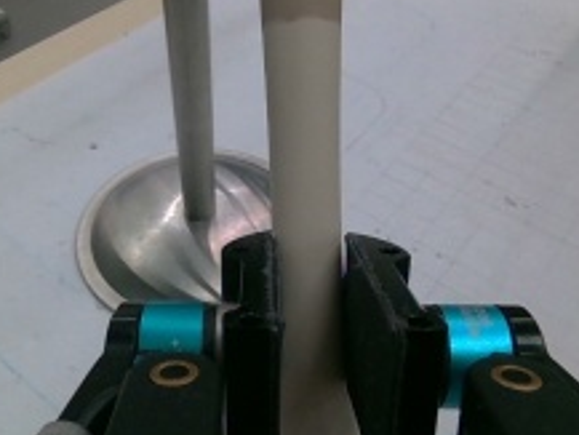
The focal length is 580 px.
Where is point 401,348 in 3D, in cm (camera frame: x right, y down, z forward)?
(1.4, 1.7, 7.5)

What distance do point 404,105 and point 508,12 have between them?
200 millimetres

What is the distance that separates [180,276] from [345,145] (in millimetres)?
165

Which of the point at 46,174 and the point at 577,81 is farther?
the point at 577,81

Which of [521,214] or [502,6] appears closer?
[521,214]

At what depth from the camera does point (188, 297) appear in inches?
12.05

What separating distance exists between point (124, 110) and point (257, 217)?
153mm

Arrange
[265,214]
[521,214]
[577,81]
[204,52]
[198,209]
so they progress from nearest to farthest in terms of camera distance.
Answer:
[204,52]
[198,209]
[265,214]
[521,214]
[577,81]

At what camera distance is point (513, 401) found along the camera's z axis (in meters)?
0.066

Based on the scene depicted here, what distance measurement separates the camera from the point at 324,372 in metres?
0.101

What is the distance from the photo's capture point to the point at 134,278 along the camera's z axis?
313 mm

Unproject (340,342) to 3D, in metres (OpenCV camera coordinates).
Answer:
(0.009, 0.023, 0.104)

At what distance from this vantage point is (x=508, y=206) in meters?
0.385

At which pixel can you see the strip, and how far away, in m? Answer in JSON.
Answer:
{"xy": [302, 137], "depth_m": 0.096}

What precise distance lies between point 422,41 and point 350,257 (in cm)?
46.2

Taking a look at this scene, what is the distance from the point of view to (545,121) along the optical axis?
45.4 centimetres

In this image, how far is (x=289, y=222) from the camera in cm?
9.9

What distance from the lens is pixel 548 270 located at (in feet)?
1.144
